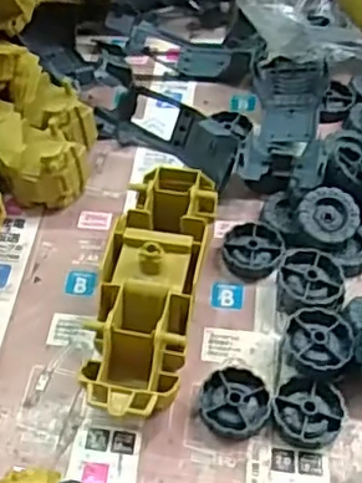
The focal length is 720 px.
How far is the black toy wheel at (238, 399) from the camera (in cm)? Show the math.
Opposite edges: (197, 403), (270, 403)
True size ~ 4.1 cm
Size in pixels = 270 - 197 = 73 px
Distance = focal length * true size / size in pixels = 720 * 4.1 / 73 = 40.4 cm
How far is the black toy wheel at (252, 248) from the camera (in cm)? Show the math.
Opposite edges: (220, 251), (284, 251)
True size ~ 4.2 cm
Size in pixels = 284 - 220 = 64 px
Distance = focal length * true size / size in pixels = 720 * 4.2 / 64 = 47.2 cm
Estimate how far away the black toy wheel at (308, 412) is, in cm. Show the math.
Opposite edges: (271, 411), (345, 411)
True size ~ 4.1 cm
Size in pixels = 345 - 271 = 74 px
Distance = focal length * true size / size in pixels = 720 * 4.1 / 74 = 39.9 cm
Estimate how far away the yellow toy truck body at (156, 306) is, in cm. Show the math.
Opposite edges: (172, 167), (119, 417)
True size ~ 15.2 cm
Size in pixels = sqrt((172 - 119)**2 + (417 - 167)**2) = 256 px
Distance = focal length * true size / size in pixels = 720 * 15.2 / 256 = 42.8 cm
